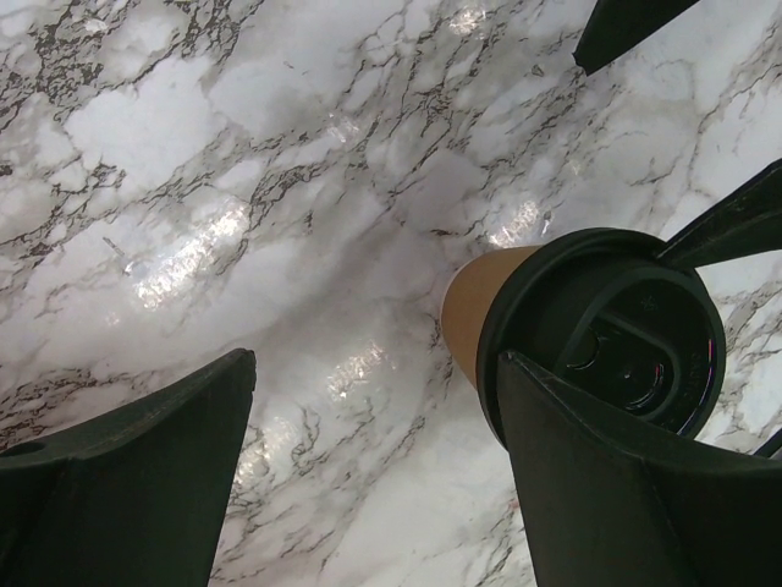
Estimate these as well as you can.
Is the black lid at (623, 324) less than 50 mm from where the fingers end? no
